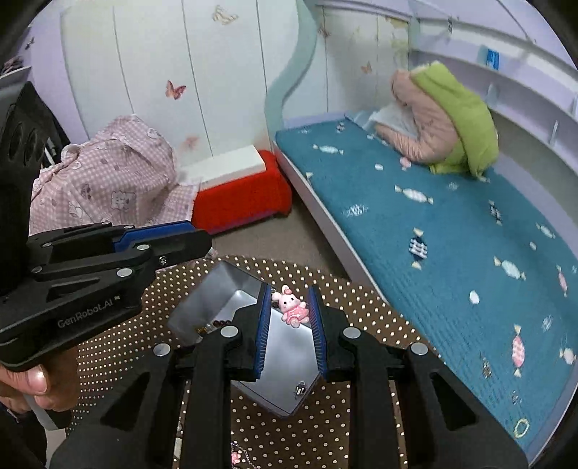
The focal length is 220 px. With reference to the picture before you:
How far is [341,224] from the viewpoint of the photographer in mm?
743

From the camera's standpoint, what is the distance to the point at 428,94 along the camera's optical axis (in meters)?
0.75

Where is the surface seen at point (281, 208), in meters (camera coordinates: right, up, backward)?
(-0.040, 0.155, -1.308)

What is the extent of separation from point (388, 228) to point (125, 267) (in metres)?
0.73

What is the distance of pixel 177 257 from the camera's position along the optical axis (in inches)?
4.41

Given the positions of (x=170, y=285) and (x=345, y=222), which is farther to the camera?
(x=345, y=222)

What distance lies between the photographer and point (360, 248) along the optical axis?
66.4 centimetres

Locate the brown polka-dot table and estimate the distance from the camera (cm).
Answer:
(163,289), 28.3 cm

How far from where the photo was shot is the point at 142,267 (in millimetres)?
81

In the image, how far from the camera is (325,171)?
94.9cm

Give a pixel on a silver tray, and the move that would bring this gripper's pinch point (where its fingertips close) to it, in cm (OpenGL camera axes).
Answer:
(289, 354), offset (0.0, -8.9, -8.2)

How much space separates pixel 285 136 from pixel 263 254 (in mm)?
699

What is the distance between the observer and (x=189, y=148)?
3.936 feet

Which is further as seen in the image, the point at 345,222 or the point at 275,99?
the point at 275,99

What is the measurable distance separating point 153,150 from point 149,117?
1.143 ft

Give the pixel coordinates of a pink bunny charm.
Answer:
(294, 307)

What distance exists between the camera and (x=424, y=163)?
915 millimetres

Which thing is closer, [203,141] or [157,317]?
[157,317]

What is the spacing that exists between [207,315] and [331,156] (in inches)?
39.08

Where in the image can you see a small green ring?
[521,428]

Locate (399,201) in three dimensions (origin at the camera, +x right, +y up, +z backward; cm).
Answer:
(42.1, 12.7, -77.3)
